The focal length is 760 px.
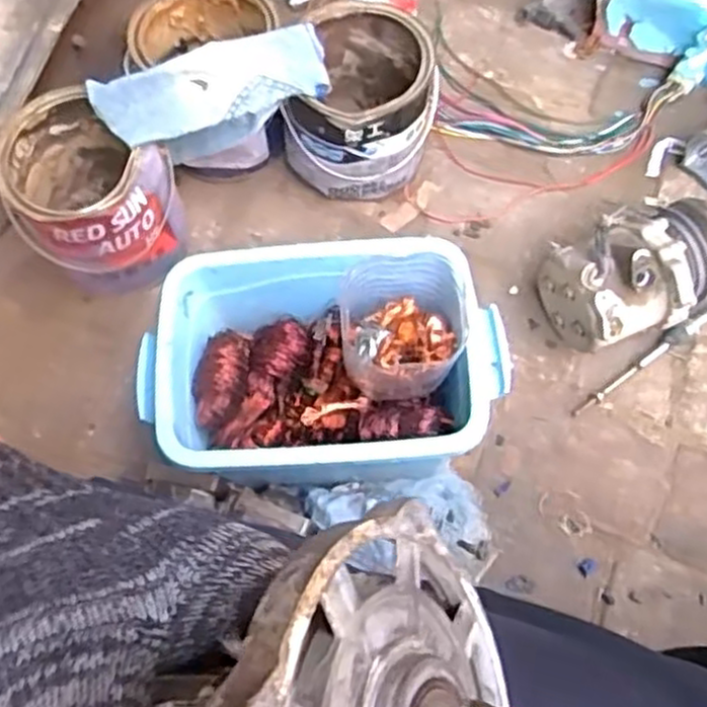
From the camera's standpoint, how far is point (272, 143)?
0.860m

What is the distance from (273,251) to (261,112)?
17.6 centimetres

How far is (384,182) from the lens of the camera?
846mm

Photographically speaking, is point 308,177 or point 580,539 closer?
point 580,539

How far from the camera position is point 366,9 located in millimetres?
803

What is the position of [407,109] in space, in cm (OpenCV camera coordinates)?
(5.4, -24.4, 76.4)

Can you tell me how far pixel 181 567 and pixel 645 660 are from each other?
305 mm

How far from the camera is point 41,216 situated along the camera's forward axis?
2.357ft

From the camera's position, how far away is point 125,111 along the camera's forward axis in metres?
0.752

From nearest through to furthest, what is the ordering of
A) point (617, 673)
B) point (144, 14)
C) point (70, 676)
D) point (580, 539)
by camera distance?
1. point (70, 676)
2. point (617, 673)
3. point (580, 539)
4. point (144, 14)

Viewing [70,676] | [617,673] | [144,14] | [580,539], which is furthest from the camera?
[144,14]

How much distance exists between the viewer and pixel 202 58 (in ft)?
2.418

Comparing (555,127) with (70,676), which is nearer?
(70,676)

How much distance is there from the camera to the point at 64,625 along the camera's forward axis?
14.1cm

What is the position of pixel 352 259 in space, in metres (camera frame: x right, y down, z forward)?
(-0.001, -0.082, 0.666)

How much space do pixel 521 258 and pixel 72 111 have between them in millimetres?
498

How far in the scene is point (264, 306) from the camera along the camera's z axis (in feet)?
2.320

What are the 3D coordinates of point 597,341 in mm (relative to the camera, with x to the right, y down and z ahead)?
(222, -11, 700)

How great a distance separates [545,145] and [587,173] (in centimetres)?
6.0

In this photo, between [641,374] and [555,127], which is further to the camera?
[555,127]

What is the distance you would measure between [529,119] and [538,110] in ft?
0.050

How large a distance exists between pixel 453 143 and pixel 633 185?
0.206 metres

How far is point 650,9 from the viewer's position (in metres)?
0.841
